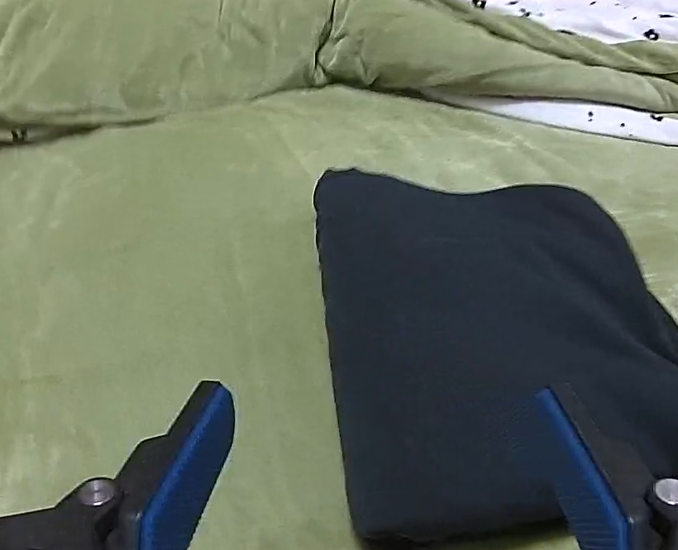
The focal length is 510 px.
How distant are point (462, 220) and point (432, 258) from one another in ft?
0.234

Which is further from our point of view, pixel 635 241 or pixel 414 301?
pixel 635 241

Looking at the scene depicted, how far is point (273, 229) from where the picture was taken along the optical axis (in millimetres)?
496

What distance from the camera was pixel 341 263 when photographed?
0.382m

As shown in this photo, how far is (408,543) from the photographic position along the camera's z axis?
0.904ft

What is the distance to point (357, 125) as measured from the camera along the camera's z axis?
0.659 m

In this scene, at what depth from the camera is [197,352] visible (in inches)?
15.18

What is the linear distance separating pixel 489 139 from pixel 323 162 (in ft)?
0.731

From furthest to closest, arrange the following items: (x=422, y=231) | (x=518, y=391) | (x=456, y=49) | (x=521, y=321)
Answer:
(x=456, y=49) > (x=422, y=231) > (x=521, y=321) > (x=518, y=391)

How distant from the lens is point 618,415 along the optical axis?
26.8cm

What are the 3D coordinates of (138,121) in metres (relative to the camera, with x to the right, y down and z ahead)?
(-0.294, -0.218, 0.675)

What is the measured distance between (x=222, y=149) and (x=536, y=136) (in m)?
0.420

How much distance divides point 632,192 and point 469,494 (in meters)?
0.480

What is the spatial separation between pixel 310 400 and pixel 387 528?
134 mm

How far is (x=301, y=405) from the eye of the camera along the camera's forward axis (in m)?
0.352

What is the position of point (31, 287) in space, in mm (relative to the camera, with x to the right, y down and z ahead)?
(-305, 15, 437)

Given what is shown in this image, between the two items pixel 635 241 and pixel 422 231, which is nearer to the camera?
pixel 422 231

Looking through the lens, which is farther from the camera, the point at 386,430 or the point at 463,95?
the point at 463,95

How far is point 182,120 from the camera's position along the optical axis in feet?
2.204

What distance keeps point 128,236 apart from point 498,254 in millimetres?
357

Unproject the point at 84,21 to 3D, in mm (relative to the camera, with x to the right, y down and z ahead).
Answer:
(-404, -385, 648)

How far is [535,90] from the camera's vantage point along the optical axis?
665mm

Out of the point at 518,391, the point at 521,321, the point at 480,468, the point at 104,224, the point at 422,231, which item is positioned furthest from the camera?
the point at 104,224
